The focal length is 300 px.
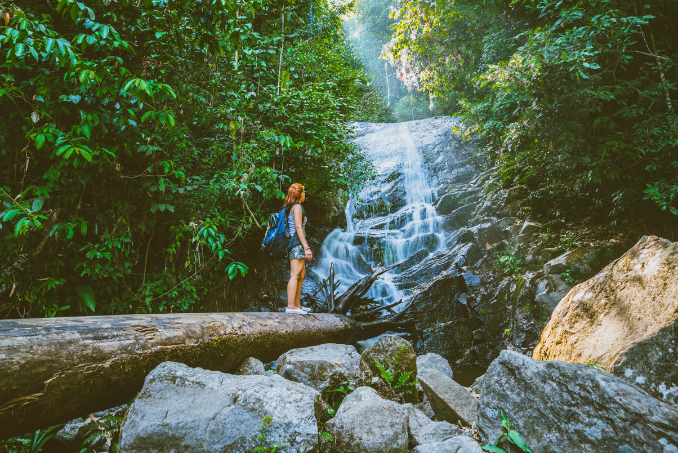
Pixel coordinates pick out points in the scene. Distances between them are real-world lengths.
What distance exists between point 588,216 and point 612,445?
22.1 feet

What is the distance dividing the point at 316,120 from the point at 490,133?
560 centimetres

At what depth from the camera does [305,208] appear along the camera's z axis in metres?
9.90

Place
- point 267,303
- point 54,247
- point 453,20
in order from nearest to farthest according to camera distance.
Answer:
point 54,247
point 267,303
point 453,20

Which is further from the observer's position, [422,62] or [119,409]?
[422,62]

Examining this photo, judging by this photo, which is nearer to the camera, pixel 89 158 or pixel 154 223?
pixel 89 158

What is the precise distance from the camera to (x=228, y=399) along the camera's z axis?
6.19 ft

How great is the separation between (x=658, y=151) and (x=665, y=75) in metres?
1.96

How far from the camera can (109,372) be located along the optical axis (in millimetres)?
2084

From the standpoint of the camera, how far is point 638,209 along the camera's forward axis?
584 cm

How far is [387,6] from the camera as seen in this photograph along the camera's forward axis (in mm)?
28703

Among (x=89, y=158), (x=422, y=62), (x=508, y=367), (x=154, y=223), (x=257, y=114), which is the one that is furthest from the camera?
(x=422, y=62)

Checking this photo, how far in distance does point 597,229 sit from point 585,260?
1067 mm

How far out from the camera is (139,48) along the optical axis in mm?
3775

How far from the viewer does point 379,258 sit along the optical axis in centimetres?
972

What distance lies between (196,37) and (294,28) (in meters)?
5.81

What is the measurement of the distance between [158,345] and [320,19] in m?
12.1

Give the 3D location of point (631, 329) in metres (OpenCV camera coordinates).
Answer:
(2.50, 0.88, 2.55)

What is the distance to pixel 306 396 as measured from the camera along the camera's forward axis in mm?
1854

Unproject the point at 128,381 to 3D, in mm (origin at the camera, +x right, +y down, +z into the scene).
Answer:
(-1554, 1146, 2205)

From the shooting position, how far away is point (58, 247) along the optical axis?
3645mm

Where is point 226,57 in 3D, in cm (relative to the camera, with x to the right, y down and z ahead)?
(-192, -288, 508)

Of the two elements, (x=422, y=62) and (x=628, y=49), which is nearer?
(x=628, y=49)
